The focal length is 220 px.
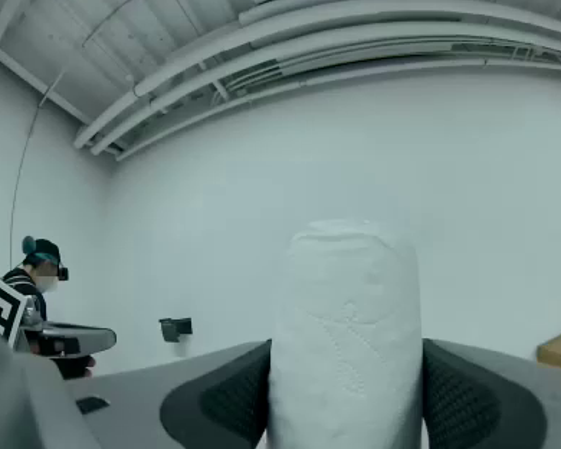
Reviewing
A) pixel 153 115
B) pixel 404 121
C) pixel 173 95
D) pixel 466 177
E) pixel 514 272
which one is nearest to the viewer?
pixel 514 272

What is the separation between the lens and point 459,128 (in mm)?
942

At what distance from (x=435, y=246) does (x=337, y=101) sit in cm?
111.2

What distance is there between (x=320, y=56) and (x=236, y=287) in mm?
1576

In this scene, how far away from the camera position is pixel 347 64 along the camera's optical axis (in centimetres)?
130.0

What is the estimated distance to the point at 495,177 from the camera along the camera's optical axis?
79.5 centimetres

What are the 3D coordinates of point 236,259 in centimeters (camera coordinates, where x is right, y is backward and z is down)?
(-25.7, -128.8, 20.2)

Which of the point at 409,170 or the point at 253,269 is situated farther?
the point at 253,269

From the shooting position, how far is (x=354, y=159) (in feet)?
3.793

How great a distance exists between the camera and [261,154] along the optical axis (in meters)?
1.419

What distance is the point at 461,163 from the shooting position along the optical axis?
35.34 inches

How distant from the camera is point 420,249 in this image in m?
0.895

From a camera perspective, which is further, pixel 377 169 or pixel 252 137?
pixel 252 137

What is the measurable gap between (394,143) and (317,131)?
1.599ft

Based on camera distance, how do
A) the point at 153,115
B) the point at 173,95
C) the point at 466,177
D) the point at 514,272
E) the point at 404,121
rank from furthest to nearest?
the point at 153,115
the point at 173,95
the point at 404,121
the point at 466,177
the point at 514,272

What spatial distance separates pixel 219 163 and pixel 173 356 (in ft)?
4.381

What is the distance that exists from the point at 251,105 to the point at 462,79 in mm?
1570

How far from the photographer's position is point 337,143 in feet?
4.020

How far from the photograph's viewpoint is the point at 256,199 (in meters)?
1.336

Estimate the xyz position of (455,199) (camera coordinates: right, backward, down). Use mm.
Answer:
(881, -873, -140)

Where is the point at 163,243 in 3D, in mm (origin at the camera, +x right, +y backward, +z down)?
(-854, -1575, 134)

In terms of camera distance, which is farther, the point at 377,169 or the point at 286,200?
the point at 286,200

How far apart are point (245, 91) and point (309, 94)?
1.607ft
